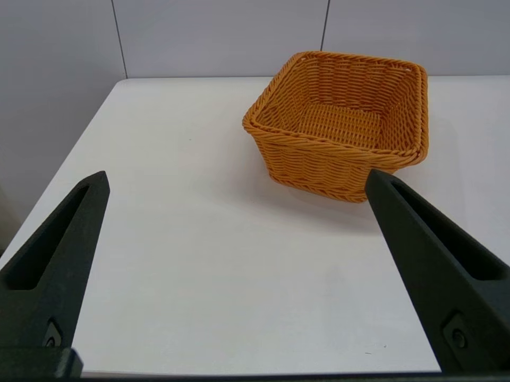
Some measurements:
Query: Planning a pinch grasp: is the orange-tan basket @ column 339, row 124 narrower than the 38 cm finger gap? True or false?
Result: True
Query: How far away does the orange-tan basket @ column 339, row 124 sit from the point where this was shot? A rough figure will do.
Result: The camera is 54 cm from the orange-tan basket @ column 339, row 124.
